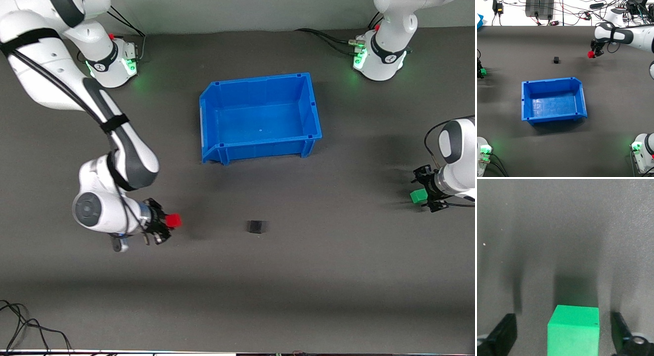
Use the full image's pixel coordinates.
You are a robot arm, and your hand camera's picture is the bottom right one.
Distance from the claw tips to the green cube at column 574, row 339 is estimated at 4.9 centimetres.
